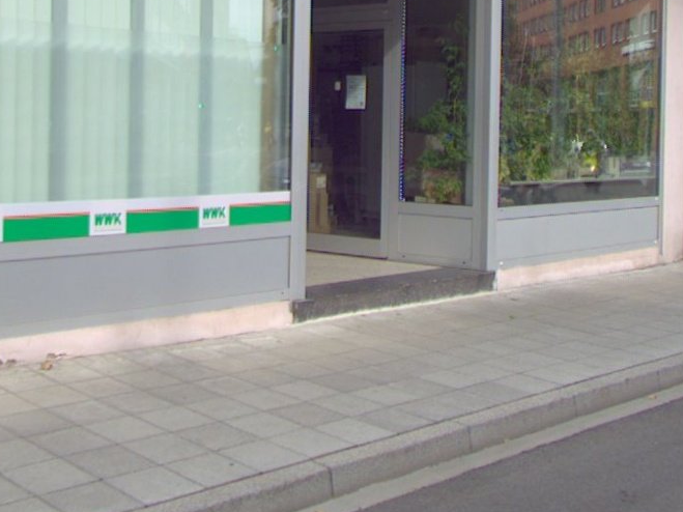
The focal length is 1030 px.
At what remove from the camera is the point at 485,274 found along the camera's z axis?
29.1ft

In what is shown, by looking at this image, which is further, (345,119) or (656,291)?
(345,119)

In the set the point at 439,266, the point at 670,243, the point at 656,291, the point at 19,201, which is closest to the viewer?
the point at 19,201

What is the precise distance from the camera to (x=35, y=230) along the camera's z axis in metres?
5.57

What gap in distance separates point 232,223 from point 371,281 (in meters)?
1.51

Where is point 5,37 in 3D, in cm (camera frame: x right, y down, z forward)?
(-185, -115, 543)

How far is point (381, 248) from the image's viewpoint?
31.3ft

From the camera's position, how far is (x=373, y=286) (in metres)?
7.71

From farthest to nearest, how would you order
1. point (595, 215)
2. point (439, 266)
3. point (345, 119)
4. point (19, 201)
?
point (345, 119)
point (595, 215)
point (439, 266)
point (19, 201)

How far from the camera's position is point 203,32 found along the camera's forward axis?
6592 millimetres

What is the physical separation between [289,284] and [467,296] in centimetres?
182

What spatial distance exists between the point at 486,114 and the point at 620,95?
7.56 ft

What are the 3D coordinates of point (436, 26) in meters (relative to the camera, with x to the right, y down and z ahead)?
(1.02, -2.40, 11.18)

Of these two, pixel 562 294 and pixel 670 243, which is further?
pixel 670 243

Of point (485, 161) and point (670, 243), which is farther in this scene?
point (670, 243)

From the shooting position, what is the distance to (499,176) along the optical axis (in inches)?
351

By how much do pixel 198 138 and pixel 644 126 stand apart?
6083 millimetres

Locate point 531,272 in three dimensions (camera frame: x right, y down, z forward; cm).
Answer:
(163, 11, 940)

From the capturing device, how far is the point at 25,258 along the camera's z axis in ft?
18.1

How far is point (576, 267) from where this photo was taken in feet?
32.9

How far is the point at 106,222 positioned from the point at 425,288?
3.09m

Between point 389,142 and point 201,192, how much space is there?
3257 millimetres

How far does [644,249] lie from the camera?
1102cm
